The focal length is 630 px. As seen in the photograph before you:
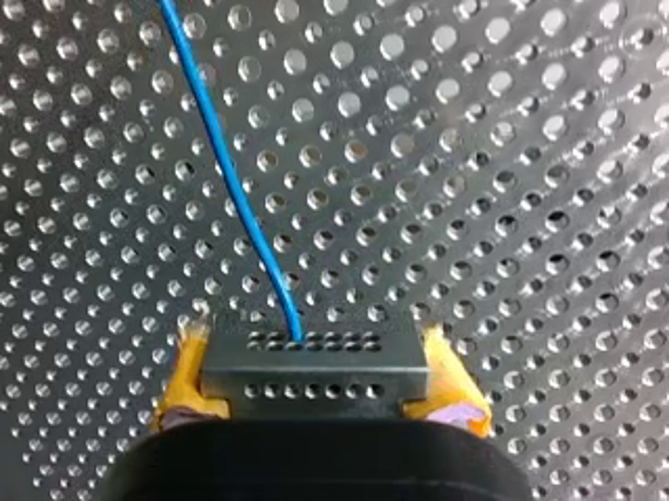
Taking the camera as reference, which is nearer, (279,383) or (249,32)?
(279,383)

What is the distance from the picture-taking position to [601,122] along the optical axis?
0.835 ft

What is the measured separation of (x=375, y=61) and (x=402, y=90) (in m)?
0.016

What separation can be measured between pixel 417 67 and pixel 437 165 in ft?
0.135

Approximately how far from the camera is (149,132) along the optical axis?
283 millimetres

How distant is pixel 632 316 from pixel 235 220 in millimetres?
184

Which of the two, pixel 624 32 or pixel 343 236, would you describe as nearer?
pixel 624 32

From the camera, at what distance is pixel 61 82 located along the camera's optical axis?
28.1 centimetres

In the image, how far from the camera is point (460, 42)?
0.819ft

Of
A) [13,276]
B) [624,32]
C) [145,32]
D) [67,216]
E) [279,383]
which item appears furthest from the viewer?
[13,276]

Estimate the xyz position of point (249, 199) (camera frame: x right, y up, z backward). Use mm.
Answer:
(-39, 24, -289)

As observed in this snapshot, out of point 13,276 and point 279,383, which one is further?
point 13,276

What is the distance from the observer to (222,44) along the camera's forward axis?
0.264m

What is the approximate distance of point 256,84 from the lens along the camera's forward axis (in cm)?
26.7

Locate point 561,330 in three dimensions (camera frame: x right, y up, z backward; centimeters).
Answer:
(10.3, -3.7, -29.1)

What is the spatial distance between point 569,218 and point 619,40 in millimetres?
71

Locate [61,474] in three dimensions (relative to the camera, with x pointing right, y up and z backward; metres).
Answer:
(-0.170, -0.140, -0.382)

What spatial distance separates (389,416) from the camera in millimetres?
123

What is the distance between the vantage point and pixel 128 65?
0.273 meters

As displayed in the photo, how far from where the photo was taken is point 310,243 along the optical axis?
0.960 ft

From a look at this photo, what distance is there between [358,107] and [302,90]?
2.5 centimetres

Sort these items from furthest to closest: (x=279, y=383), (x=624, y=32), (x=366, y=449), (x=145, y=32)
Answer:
(x=145, y=32)
(x=624, y=32)
(x=279, y=383)
(x=366, y=449)

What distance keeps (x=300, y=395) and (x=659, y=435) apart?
0.823ft
